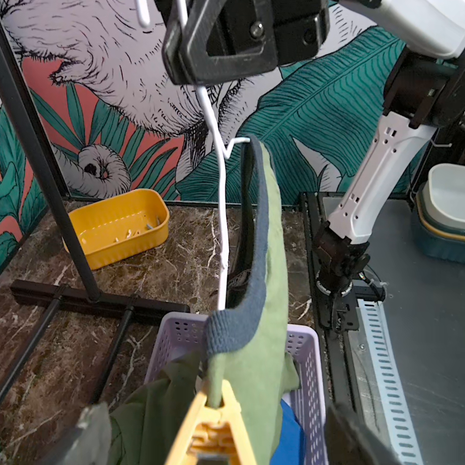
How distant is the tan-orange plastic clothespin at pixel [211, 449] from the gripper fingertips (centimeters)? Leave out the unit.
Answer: 1.5
